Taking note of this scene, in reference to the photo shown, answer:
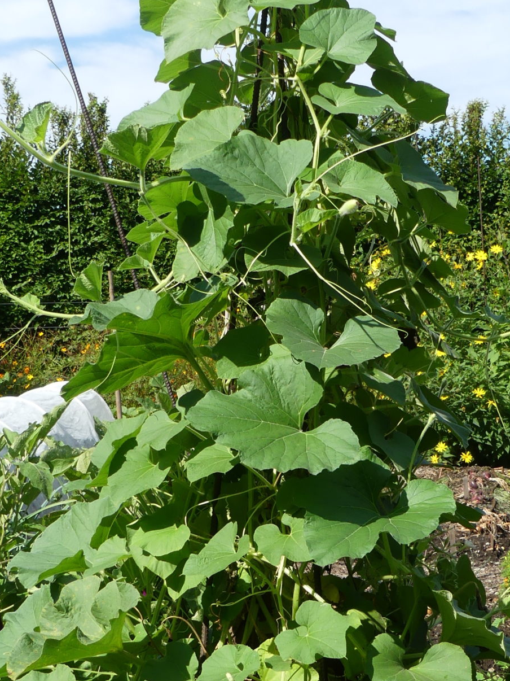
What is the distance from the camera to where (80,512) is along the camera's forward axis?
1559mm

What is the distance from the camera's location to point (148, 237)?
1548 millimetres

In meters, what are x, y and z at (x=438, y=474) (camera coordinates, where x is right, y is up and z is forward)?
(1.00, -0.73, 5.78)

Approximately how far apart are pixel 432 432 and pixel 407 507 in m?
0.26

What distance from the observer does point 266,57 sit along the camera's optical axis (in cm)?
151

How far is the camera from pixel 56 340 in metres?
10.2

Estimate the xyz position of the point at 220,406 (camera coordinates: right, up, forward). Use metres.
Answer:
(-0.04, -0.08, 1.27)

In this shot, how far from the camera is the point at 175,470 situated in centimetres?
147

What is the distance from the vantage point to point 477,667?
1.66 meters

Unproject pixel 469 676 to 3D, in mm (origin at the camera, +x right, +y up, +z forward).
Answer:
(258, -403, 1253)

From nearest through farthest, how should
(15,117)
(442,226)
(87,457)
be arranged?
1. (442,226)
2. (87,457)
3. (15,117)

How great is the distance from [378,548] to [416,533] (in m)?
0.24

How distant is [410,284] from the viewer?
1.55 metres

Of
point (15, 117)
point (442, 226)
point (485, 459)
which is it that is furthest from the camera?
point (15, 117)

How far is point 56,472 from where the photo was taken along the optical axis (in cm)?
206

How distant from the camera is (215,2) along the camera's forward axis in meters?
1.40

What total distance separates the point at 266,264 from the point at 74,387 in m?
0.30

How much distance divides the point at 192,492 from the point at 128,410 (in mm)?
403

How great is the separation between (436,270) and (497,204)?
11559 millimetres

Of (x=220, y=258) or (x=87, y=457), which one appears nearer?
(x=220, y=258)

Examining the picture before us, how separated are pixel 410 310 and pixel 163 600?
55cm

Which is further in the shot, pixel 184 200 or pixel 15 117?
pixel 15 117
